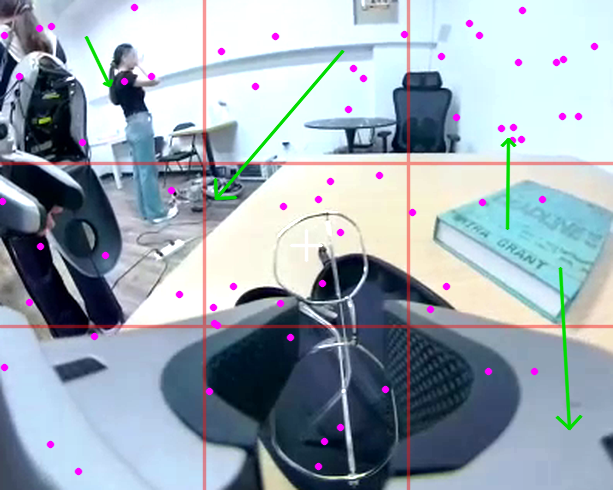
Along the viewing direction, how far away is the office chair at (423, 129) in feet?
5.5 feet

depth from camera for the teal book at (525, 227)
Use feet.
0.7 feet

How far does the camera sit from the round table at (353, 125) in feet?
5.1 feet

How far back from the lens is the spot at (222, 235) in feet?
1.2 feet

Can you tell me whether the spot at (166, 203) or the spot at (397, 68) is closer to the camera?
The spot at (397, 68)

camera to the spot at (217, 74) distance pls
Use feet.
7.6 feet

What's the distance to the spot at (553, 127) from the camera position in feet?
1.9 feet

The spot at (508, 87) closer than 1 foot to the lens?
No

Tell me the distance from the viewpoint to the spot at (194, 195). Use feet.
8.2 feet

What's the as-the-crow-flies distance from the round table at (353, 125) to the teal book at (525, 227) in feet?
5.3 feet

